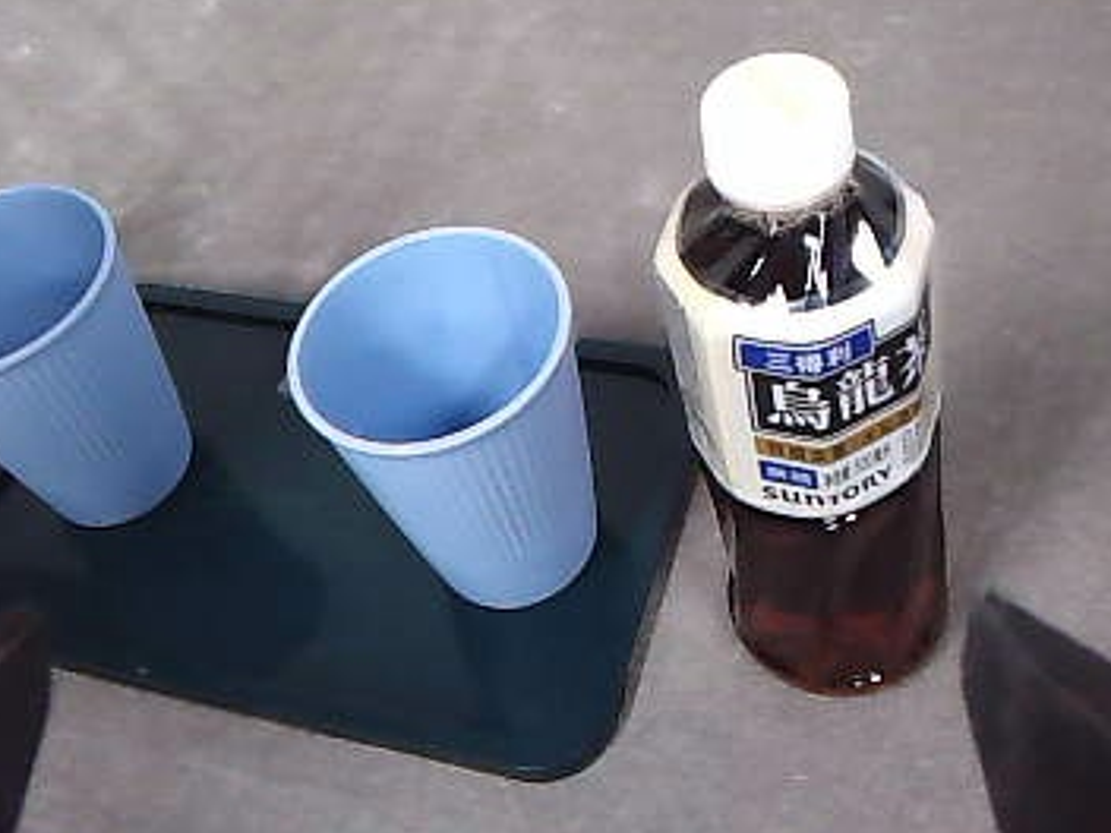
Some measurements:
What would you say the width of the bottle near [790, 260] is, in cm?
5.7

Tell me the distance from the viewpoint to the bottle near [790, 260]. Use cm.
30.0

